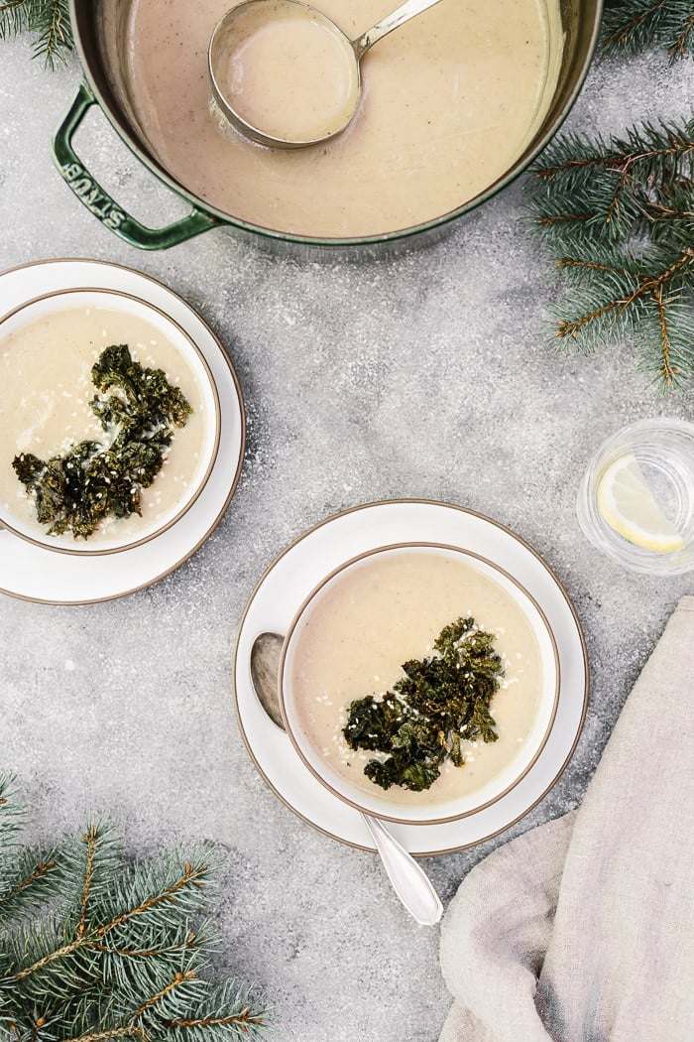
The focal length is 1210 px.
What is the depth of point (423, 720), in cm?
66.2
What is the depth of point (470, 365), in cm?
70.0
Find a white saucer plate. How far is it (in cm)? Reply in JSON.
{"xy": [345, 547], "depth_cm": 68.1}
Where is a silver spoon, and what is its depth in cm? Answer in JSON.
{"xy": [382, 838], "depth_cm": 67.1}
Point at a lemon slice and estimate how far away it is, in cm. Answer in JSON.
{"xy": [635, 508], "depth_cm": 69.3}
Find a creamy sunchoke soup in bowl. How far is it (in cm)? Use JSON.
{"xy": [418, 683], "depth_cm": 65.9}
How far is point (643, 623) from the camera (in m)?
0.701
